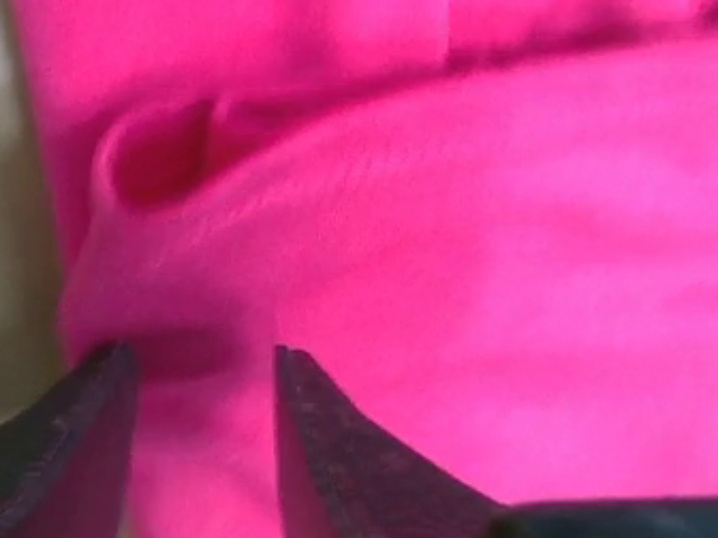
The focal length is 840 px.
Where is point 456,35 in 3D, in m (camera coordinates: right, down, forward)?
(0.019, -0.046, 0.169)

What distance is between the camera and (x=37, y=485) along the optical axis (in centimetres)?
8.1

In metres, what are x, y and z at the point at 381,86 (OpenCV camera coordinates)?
(0.004, -0.034, 0.159)

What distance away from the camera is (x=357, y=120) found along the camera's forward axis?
153 millimetres

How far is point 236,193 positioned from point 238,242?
0.010 meters

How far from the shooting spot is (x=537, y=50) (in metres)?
0.182

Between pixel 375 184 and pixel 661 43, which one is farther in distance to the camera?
pixel 661 43

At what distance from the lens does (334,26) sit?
0.488 feet

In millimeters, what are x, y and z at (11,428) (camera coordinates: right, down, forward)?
(-43, 20, 98)

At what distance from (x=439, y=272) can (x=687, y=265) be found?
0.088m

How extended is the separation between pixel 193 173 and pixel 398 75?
0.146 feet

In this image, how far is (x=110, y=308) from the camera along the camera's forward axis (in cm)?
14.2

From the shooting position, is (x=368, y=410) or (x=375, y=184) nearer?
(x=375, y=184)

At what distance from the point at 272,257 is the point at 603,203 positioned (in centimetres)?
8.9

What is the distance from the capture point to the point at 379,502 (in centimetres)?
8.0

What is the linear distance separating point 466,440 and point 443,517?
0.135m

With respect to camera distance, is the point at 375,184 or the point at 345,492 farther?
the point at 375,184

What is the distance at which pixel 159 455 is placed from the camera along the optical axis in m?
0.161

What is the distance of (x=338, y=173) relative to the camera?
6.12 inches

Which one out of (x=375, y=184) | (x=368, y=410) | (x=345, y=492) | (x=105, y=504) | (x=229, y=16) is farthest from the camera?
(x=368, y=410)

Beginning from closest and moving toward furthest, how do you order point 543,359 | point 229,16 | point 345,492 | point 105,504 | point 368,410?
1. point 345,492
2. point 105,504
3. point 229,16
4. point 368,410
5. point 543,359

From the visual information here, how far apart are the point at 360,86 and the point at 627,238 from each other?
0.092 meters

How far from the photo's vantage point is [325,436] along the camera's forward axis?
0.327 feet
